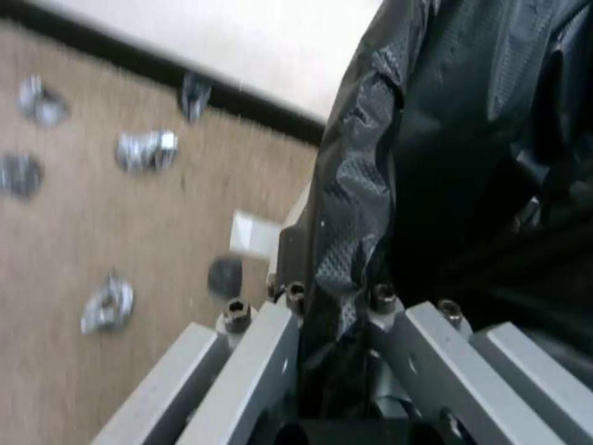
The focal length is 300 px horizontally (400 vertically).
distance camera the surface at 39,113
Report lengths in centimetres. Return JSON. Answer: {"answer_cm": 44.7}
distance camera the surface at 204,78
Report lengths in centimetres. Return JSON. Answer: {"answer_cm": 53.5}
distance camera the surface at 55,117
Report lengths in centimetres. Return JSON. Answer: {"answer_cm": 45.5}
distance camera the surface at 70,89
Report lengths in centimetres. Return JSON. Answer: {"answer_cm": 48.3}
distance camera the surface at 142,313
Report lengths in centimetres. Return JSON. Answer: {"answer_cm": 39.7}
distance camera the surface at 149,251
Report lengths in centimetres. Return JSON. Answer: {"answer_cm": 42.9}
